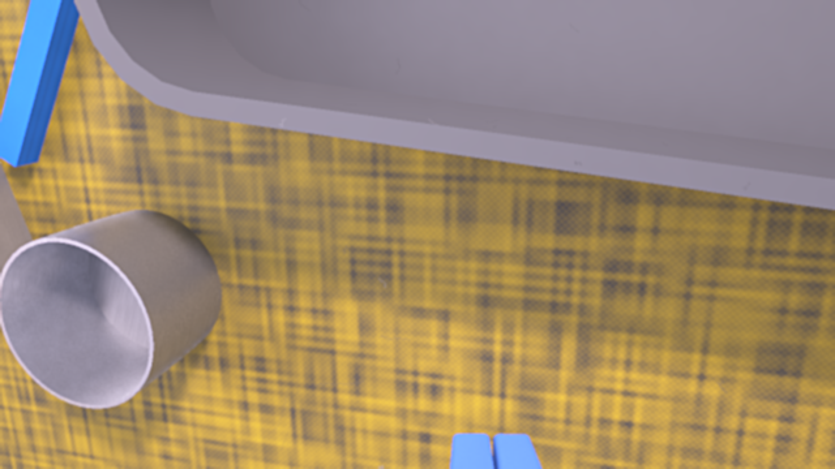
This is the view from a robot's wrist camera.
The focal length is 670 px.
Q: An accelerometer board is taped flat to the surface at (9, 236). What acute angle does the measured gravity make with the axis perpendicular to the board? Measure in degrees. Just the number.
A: 90
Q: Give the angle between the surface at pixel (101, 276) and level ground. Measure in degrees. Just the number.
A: 0
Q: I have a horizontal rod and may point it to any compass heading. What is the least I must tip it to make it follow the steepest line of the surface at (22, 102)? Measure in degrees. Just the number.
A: 0
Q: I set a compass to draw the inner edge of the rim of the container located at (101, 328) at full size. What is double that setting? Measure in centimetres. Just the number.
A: 6
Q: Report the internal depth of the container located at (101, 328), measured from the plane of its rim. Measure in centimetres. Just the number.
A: 4
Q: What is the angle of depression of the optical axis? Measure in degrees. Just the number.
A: 68
